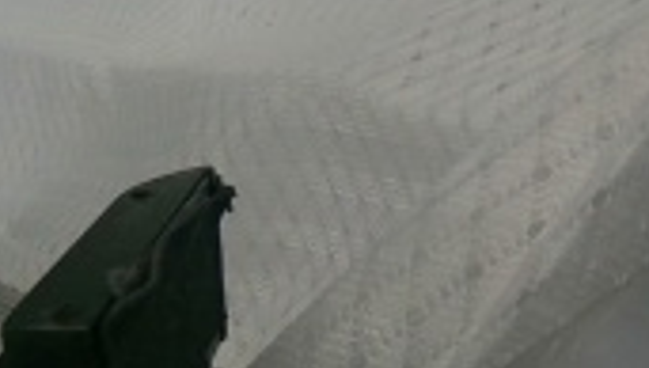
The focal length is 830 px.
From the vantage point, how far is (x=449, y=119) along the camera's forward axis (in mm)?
168

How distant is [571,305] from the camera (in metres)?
0.135

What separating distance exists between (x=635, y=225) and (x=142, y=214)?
0.081 metres

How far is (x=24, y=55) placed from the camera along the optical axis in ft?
0.924

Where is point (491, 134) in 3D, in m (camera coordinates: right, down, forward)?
(0.033, -0.010, 0.160)

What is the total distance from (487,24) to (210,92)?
7.7 cm

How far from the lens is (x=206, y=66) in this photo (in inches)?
8.81

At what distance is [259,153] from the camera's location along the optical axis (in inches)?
7.80

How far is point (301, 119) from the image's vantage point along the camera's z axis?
19.3cm

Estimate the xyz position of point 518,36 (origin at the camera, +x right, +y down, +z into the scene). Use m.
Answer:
(0.041, -0.031, 0.171)

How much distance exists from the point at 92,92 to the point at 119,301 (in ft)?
0.609

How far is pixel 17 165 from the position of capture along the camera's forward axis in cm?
26.2

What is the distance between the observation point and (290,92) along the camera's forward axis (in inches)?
7.83

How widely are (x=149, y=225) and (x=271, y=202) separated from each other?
10.2 cm

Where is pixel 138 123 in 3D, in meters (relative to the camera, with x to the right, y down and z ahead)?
(-0.050, -0.017, 0.232)

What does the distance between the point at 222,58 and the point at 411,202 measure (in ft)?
0.263

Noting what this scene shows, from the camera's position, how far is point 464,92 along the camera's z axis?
169 millimetres
